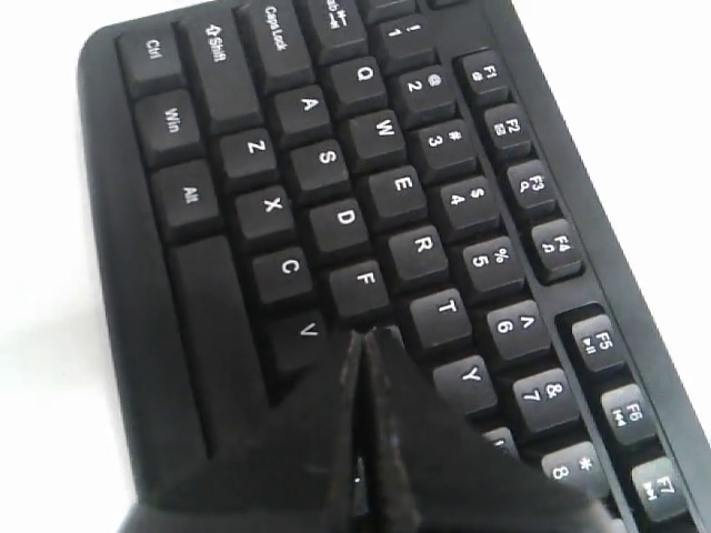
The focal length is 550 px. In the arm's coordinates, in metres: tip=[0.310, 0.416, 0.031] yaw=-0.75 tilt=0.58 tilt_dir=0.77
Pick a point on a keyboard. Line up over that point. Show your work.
Keyboard: pixel (309, 167)
Spot straight below the gripper: (355, 393)
Gap right in the image ≈ -0.015 m
Gap up in the image ≈ 0.064 m
Image right, in the arm's axes = (cos(yaw), sin(yaw)) = (cos(-0.75), sin(-0.75)) = (0.732, -0.682)
Image up, in the arm's axes = (-sin(yaw), cos(yaw)) = (0.682, 0.732)
Move = gap right × image right + gap up × image up = -0.015 × (0.732, -0.682) + 0.064 × (0.682, 0.732) = (0.033, 0.057) m
Goal = tip + move = (0.310, 0.416) + (0.033, 0.057) = (0.343, 0.473) m
Distance to move = √(0.033² + 0.057²) = 0.066 m
Lined up before moving (within 0.02 m)? 0.066 ≥ 0.02, so no
